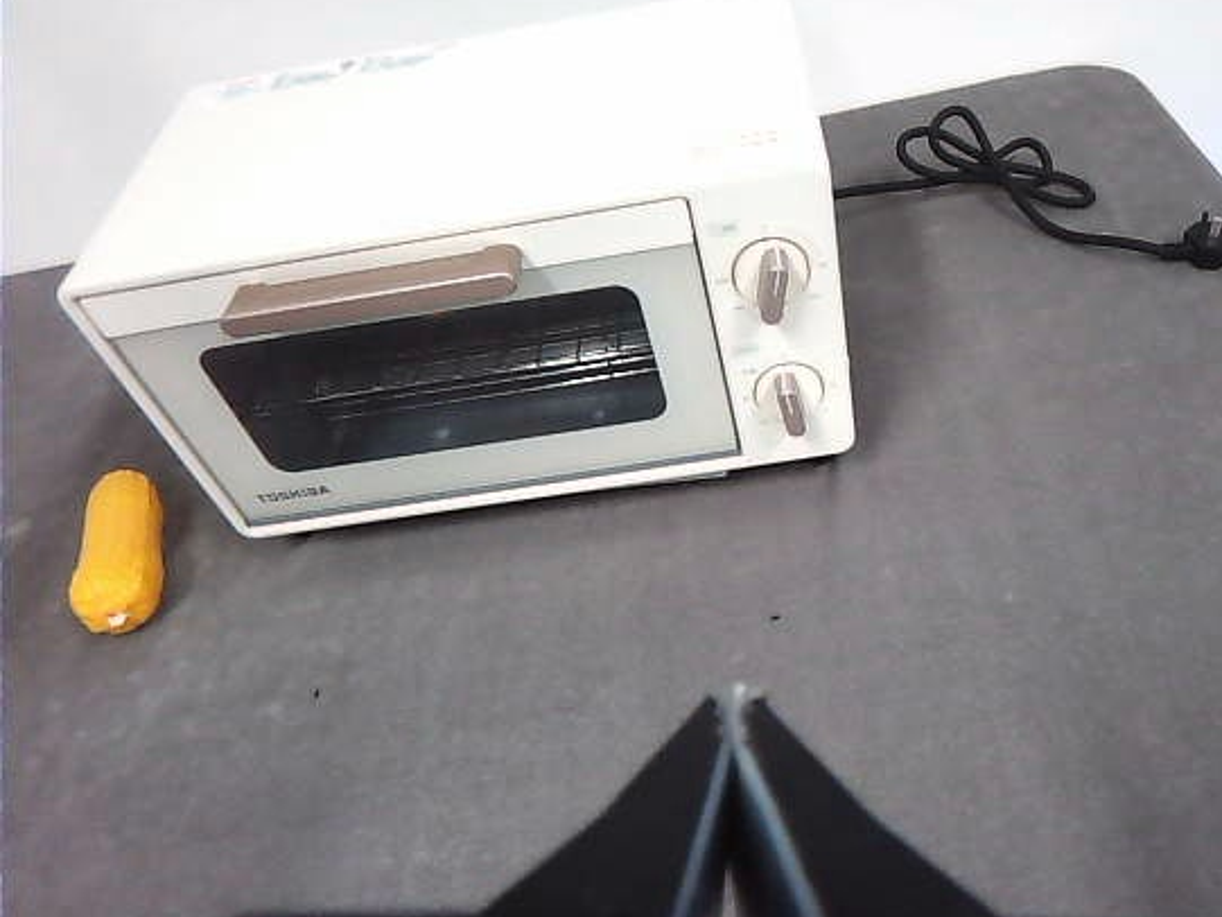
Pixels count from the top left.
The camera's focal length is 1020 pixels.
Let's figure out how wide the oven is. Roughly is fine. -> 0.36 m
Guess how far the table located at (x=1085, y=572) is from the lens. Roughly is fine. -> 0.53 m
